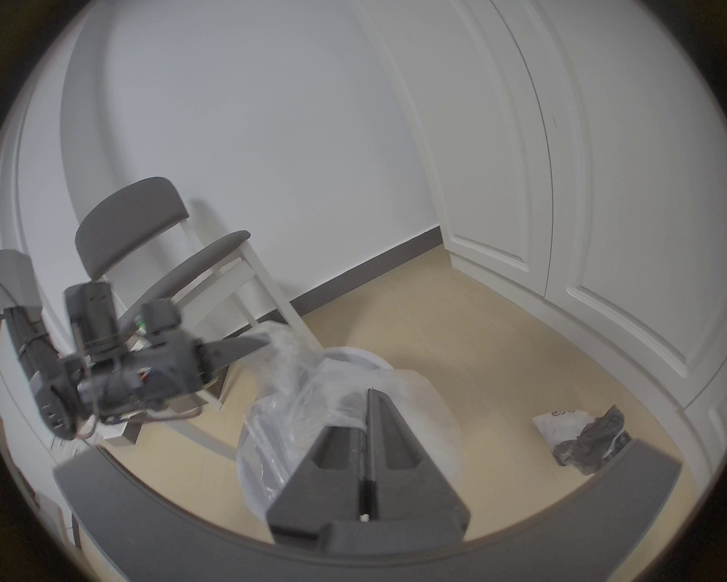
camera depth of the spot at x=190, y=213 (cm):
56.0
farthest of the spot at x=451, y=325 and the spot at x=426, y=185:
spot at x=426, y=185
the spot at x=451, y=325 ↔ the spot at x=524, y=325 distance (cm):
19.4
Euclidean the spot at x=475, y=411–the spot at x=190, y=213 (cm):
105.4
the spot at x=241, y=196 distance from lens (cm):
60.1
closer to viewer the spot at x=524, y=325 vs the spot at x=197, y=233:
spot at x=524, y=325
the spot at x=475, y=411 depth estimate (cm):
31.7
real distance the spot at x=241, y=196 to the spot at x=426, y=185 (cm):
75.0
